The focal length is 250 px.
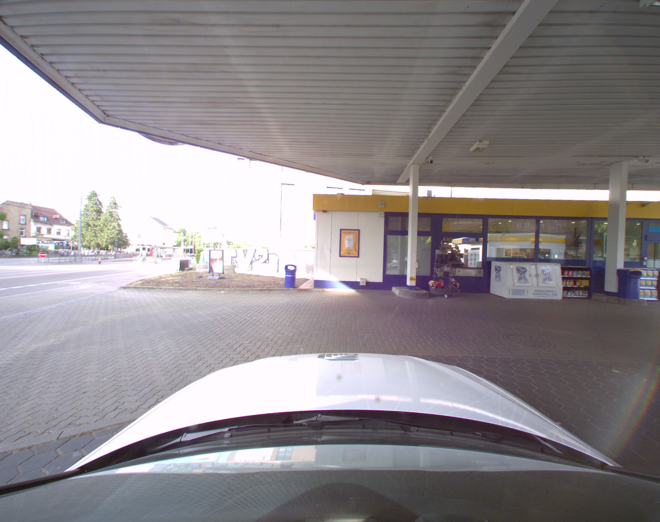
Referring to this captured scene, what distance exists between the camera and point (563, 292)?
8.63m

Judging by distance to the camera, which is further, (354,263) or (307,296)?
(354,263)

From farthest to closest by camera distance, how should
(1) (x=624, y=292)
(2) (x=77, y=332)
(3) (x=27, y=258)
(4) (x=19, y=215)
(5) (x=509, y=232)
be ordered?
(4) (x=19, y=215) > (3) (x=27, y=258) > (5) (x=509, y=232) > (1) (x=624, y=292) > (2) (x=77, y=332)

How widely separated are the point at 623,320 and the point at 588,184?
24.4ft

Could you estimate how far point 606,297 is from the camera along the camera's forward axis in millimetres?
8086

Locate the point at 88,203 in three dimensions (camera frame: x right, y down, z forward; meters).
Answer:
(-62.16, -14.05, 62.51)

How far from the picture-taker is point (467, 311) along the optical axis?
6516 millimetres

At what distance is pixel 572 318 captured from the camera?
19.7ft

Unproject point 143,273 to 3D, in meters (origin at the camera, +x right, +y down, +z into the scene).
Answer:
(-15.95, 1.14, 20.61)

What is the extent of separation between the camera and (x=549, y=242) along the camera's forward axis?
13622mm

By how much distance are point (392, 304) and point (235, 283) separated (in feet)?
24.1

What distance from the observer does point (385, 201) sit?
9.22 m

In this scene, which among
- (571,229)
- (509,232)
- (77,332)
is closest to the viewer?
(77,332)

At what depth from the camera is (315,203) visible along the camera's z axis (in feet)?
30.4

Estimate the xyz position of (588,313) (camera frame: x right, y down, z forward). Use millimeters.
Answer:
(6742, 1408, 6570)

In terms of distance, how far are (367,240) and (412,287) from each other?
2.37m

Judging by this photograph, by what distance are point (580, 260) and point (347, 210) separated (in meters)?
8.79

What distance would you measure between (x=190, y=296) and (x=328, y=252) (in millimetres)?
5206

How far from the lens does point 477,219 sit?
33.0ft

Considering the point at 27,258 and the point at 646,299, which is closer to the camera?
the point at 646,299

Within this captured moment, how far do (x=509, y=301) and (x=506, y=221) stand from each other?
4265 mm

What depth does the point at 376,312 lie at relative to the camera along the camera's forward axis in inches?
247

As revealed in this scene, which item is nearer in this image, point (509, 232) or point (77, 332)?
point (77, 332)
